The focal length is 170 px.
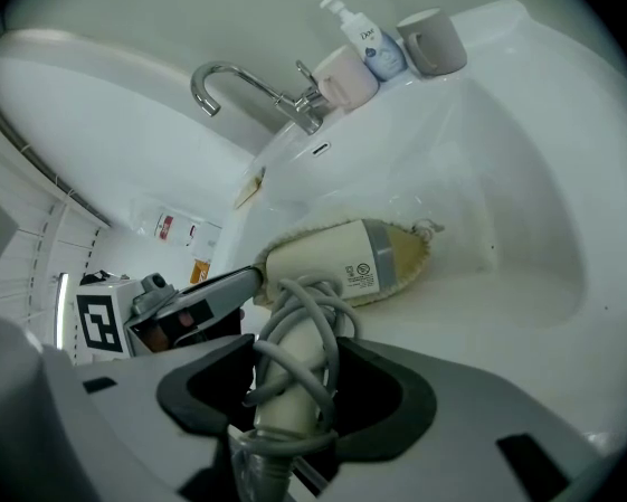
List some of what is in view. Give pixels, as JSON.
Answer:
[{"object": "grey cord", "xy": [304, 323]}, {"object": "cream hair dryer", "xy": [332, 263]}]

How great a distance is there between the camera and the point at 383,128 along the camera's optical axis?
0.855ft

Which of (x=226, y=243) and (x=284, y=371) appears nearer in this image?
(x=284, y=371)

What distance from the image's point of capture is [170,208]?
1.055m

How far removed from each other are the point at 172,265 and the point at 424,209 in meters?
4.005

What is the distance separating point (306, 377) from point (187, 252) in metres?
1.635

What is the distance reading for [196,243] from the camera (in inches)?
47.18

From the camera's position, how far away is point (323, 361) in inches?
3.05

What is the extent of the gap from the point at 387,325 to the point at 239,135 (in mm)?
658

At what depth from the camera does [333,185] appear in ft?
1.372

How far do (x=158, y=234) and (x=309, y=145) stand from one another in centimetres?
136.8

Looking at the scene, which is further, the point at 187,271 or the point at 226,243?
the point at 187,271

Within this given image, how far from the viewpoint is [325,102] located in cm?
26.9

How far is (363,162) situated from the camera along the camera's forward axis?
0.338 m

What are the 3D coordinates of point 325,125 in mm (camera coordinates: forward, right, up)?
(311, 31, 262)

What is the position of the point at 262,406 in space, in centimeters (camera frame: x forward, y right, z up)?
(6.4, -2.4, -8.0)

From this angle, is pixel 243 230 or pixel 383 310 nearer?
pixel 383 310

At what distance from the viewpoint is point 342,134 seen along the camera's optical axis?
29.7cm
